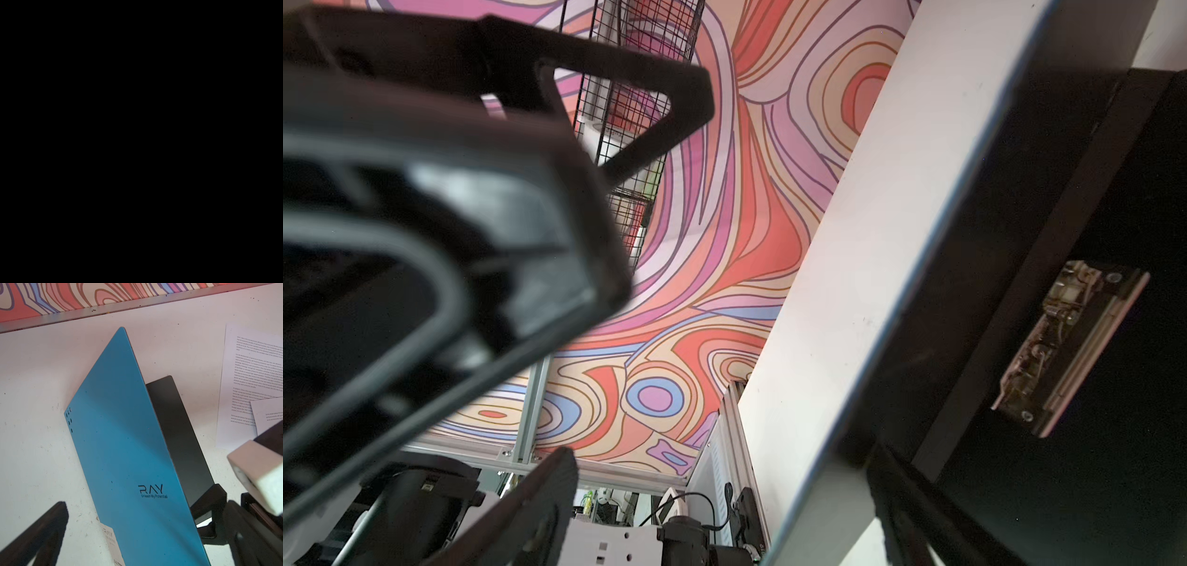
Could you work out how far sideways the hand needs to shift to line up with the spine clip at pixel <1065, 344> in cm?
right: 20.5
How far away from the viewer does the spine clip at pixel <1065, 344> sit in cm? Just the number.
18.5
